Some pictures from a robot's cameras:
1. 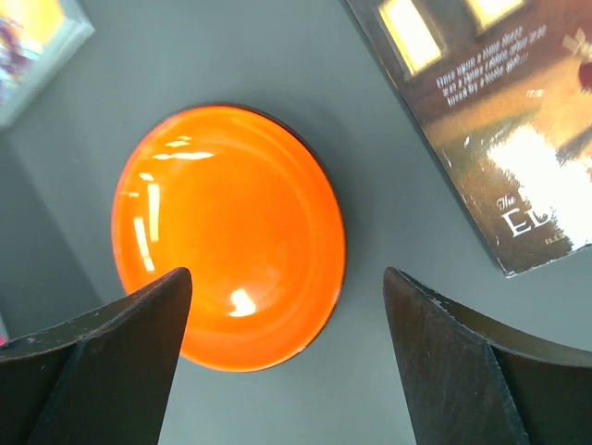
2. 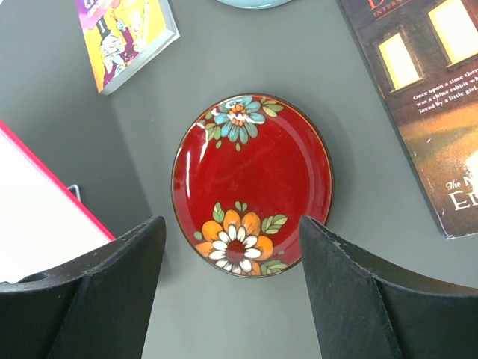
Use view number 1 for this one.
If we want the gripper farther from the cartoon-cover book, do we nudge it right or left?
left

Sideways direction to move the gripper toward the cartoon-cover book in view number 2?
left

